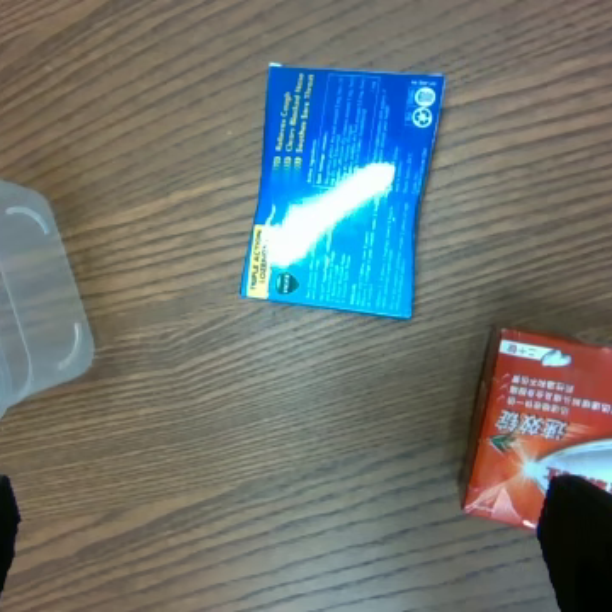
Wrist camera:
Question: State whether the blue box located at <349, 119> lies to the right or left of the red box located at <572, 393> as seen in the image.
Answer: left

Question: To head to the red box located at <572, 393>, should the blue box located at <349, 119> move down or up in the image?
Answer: down

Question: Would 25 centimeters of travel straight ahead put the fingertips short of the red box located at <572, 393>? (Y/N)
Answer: N.

